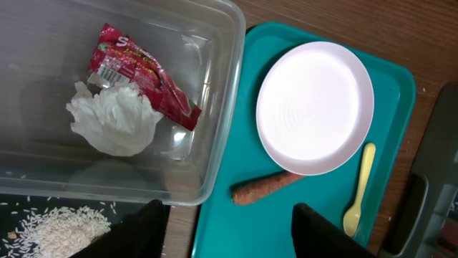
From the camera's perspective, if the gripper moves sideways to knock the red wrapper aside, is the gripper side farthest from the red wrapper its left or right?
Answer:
Right.
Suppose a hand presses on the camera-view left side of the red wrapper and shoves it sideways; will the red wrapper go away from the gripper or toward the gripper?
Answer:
Toward the gripper.
